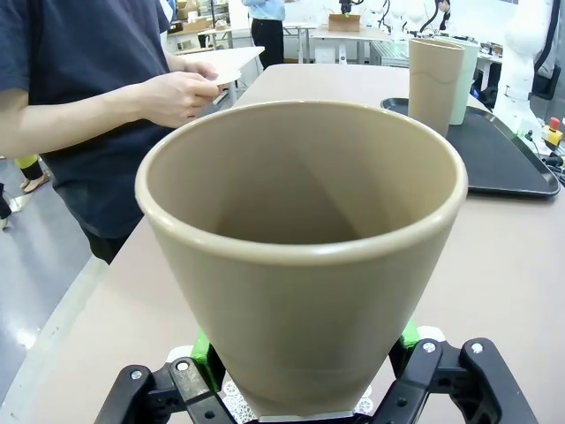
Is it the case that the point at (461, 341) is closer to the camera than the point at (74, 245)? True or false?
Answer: true
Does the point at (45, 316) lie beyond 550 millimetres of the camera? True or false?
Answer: true
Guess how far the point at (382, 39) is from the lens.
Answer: 1915 millimetres
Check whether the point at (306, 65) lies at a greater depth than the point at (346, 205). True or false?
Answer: true
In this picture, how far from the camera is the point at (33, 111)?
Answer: 344 millimetres
